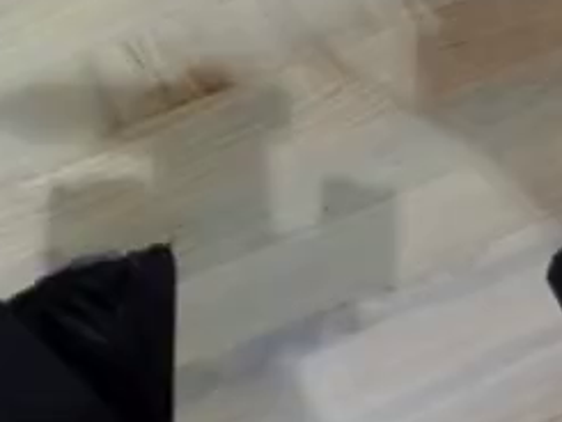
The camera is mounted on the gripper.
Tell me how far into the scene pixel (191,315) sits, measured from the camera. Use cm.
Roughly 47.0 centimetres.
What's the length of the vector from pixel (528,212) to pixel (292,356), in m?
Best guess: 0.161 metres.
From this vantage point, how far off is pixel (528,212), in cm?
It's about 50.6 centimetres away.
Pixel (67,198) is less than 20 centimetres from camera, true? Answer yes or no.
no
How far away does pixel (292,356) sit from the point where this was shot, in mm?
The depth is 483 millimetres.
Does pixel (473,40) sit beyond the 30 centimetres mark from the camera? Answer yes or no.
yes
